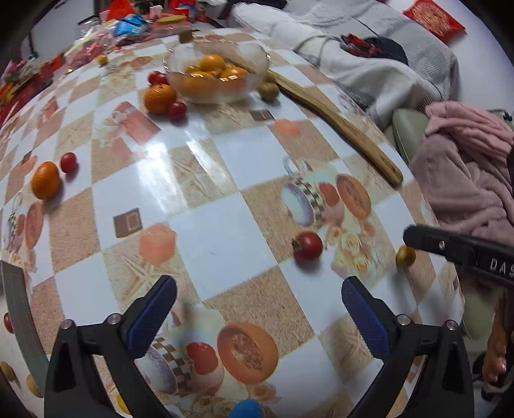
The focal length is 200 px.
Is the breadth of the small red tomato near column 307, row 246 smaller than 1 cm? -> no
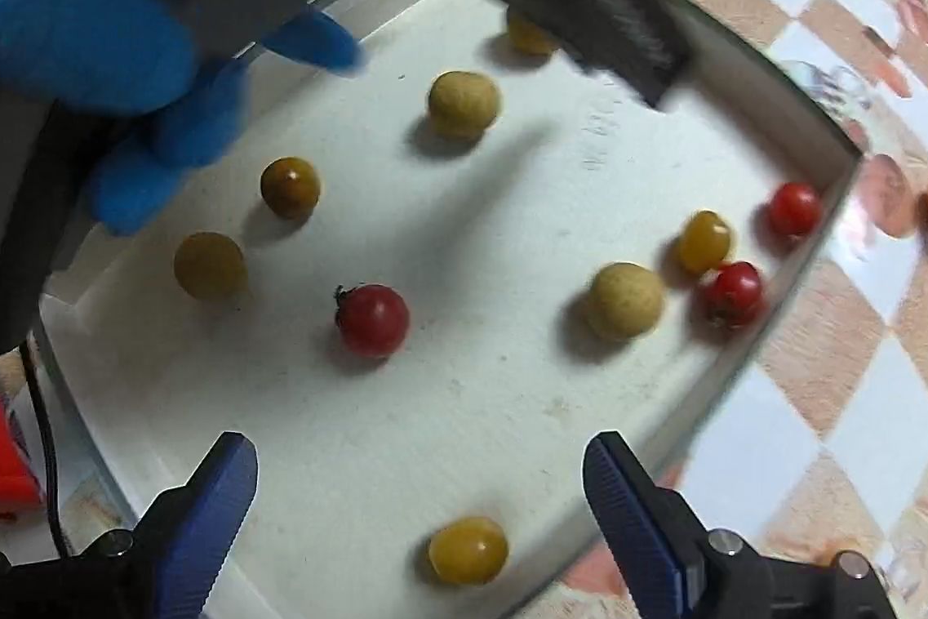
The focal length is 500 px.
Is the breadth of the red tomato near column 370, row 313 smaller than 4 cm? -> yes
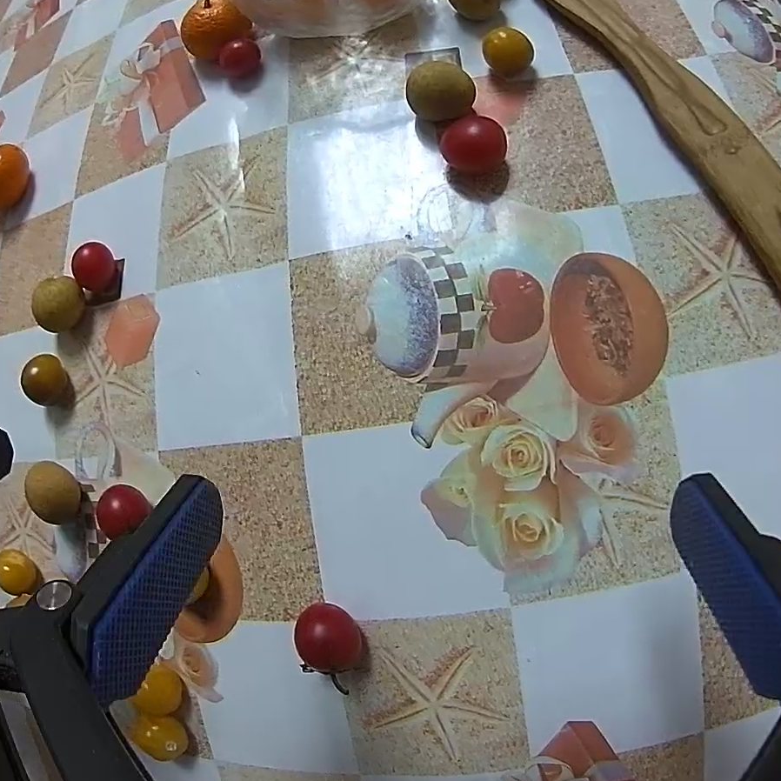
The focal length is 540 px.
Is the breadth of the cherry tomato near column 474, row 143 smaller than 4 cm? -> yes
